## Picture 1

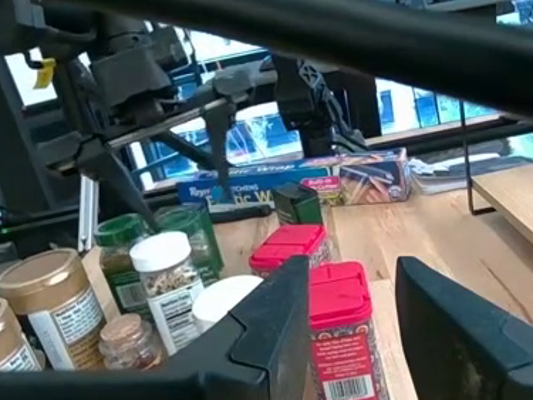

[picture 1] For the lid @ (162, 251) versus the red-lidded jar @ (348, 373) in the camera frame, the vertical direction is up.
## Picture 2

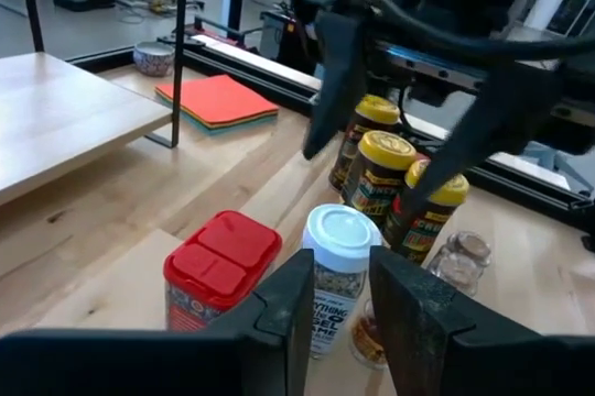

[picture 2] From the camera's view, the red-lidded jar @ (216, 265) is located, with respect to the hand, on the left.
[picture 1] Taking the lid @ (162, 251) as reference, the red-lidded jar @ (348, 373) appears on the right side in the photo.
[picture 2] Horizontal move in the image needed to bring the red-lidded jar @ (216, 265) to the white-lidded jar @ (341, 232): right.
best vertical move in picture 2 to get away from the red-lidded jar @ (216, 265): up
